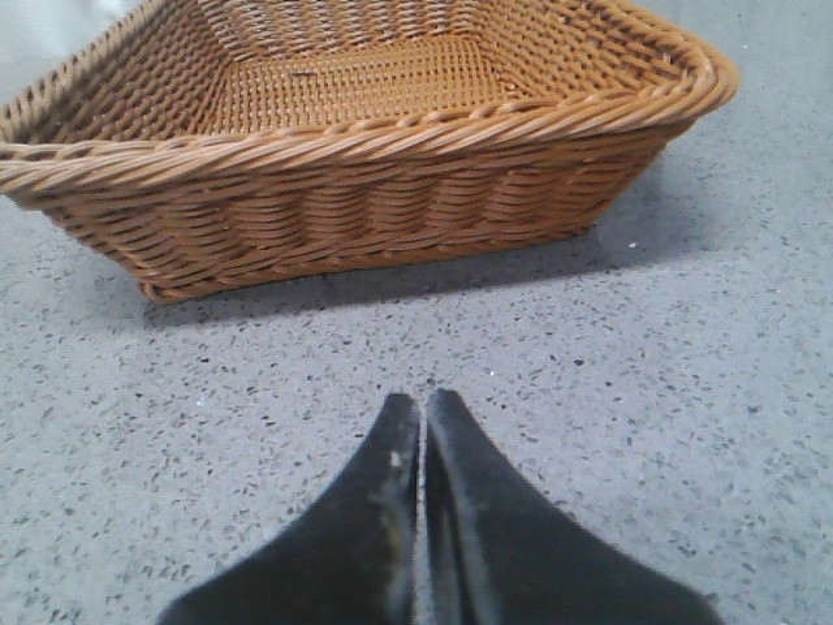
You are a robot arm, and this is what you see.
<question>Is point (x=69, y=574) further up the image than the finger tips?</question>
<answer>no</answer>
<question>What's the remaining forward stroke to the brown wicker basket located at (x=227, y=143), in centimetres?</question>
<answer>8 cm</answer>
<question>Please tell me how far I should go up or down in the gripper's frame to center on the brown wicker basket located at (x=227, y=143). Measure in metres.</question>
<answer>up: 0.05 m</answer>
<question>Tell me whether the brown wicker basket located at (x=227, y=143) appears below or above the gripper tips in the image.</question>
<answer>above</answer>
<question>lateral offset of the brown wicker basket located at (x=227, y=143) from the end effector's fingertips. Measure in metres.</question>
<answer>left: 0.05 m</answer>
